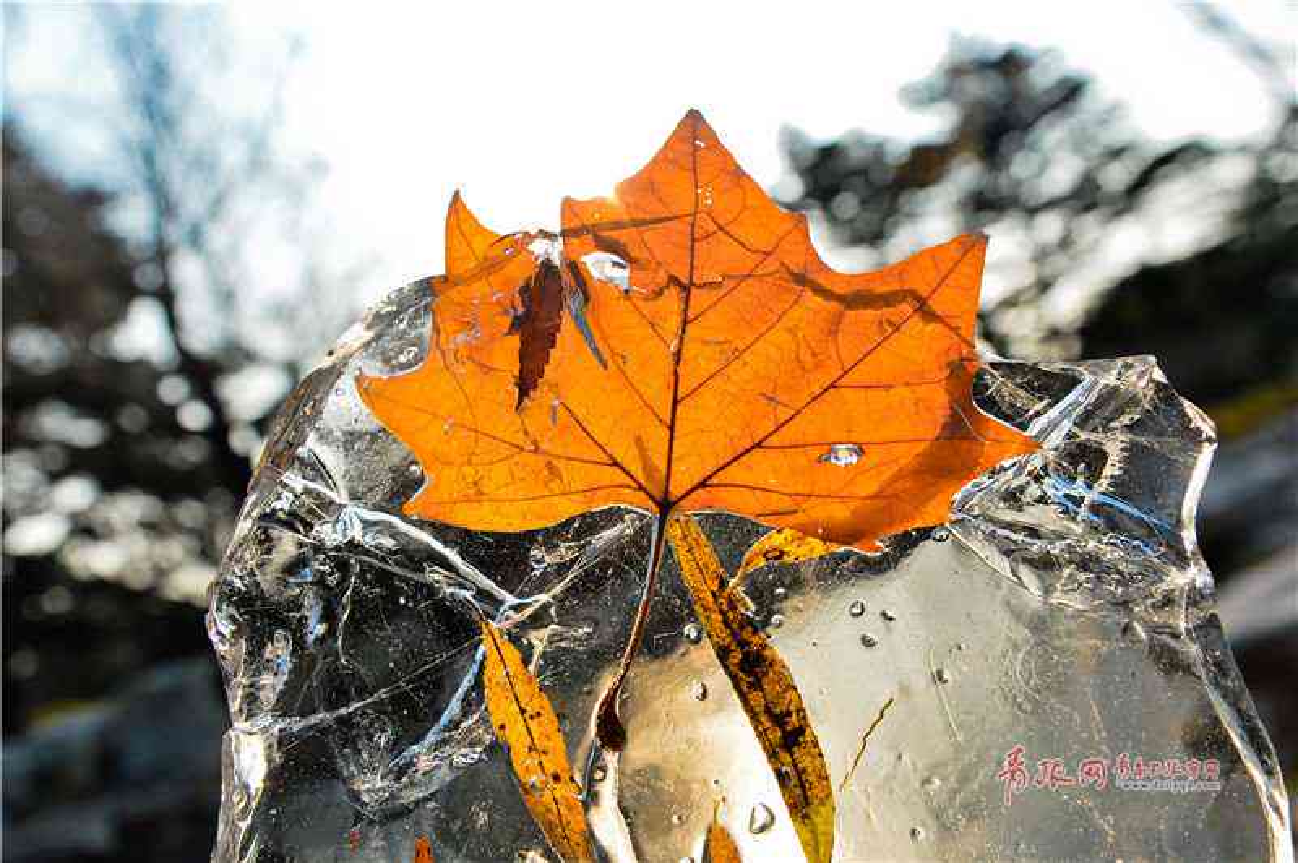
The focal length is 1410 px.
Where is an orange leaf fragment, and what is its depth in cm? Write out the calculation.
Pixel: (695, 365)
Endpoints: (359, 380), (972, 375)
Size in the image = √((972 − 359)² + (380 − 375)²) = 613 px
True size ≈ 14.2 cm
Distance from the camera = focal length × true size / size in the image = 1410 × 14.2 / 613 = 32.7 cm
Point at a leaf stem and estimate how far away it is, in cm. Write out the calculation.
Pixel: (635, 638)
Endpoints: (606, 748), (667, 511)
Size in the image = √((667 − 606)² + (748 − 511)²) = 245 px
True size ≈ 5.8 cm
Distance from the camera = focal length × true size / size in the image = 1410 × 5.8 / 245 = 33.4 cm
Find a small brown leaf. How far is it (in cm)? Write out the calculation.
Pixel: (537, 326)
Endpoints: (521, 406), (549, 261)
Size in the image = √((549 − 521)² + (406 − 261)²) = 148 px
True size ≈ 3.4 cm
Distance from the camera = focal length × true size / size in the image = 1410 × 3.4 / 148 = 32.4 cm
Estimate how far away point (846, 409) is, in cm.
32.7
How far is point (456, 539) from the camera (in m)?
0.345
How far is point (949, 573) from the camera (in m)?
0.348
